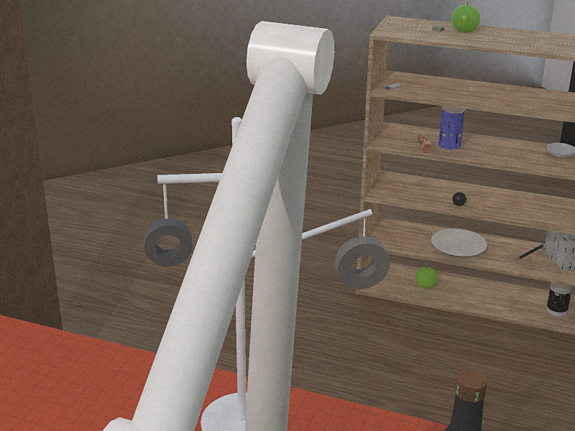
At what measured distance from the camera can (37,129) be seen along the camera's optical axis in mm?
3487

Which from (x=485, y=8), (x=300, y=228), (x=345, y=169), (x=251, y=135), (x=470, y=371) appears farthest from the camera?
(x=485, y=8)

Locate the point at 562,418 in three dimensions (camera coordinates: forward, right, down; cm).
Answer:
(238.0, 72.6, 53.7)

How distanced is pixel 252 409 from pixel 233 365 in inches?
66.11

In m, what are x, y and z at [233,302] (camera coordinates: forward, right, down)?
(0.678, -0.041, 0.066)

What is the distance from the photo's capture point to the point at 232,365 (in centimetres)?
256.1

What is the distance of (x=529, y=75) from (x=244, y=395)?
3644 millimetres

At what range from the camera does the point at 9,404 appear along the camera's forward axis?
4.334 feet

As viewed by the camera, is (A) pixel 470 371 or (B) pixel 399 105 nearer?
(A) pixel 470 371

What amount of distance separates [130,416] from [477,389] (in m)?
0.59

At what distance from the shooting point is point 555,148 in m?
2.64

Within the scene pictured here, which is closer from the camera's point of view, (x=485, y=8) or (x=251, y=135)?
(x=251, y=135)

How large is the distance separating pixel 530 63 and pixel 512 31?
6.746ft

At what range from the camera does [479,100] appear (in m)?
2.52

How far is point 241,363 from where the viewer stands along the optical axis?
122.5cm

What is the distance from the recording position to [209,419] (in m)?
1.28

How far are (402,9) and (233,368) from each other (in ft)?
6.87

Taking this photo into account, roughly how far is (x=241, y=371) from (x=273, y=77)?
22.71 inches

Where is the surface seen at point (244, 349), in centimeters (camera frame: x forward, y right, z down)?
(121.6, -5.9, 18.1)

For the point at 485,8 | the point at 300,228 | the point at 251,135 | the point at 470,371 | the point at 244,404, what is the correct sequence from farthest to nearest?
1. the point at 485,8
2. the point at 244,404
3. the point at 470,371
4. the point at 300,228
5. the point at 251,135

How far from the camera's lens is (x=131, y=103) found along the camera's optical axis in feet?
11.87

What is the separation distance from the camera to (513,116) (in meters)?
4.24
